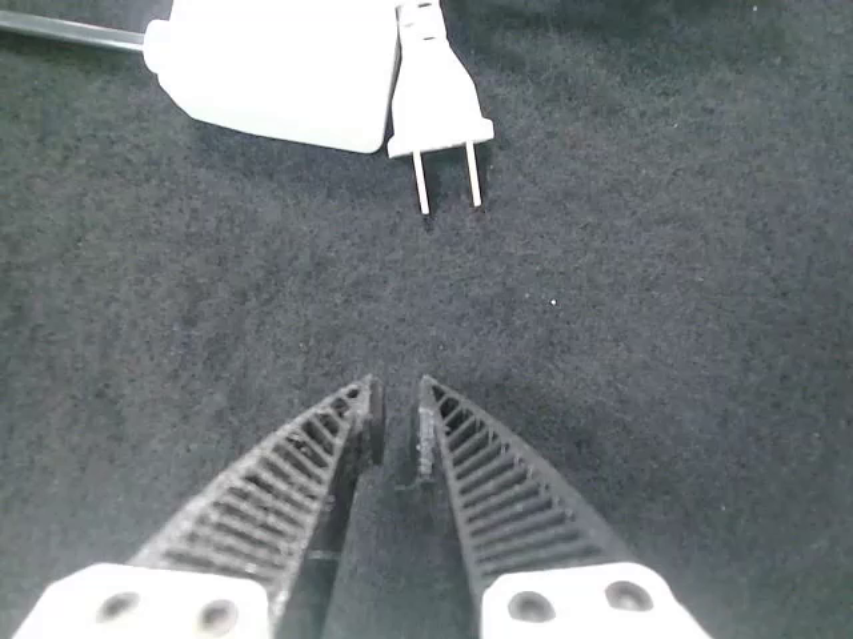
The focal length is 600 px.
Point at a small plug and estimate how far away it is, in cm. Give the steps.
Pixel: (439, 112)
Opposite edges: (392, 103), (479, 111)
Apparent size = √((479 − 392)² + (111 − 103)²) = 87 px
Physical size ≈ 2.0 cm
Distance = focal length × physical size / apparent size = 600 × 2.0 / 87 = 13.8 cm
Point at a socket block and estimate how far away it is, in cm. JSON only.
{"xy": [273, 60], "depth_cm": 13.2}
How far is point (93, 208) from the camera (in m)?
0.147
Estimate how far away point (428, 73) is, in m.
0.138
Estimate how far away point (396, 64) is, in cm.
13.9
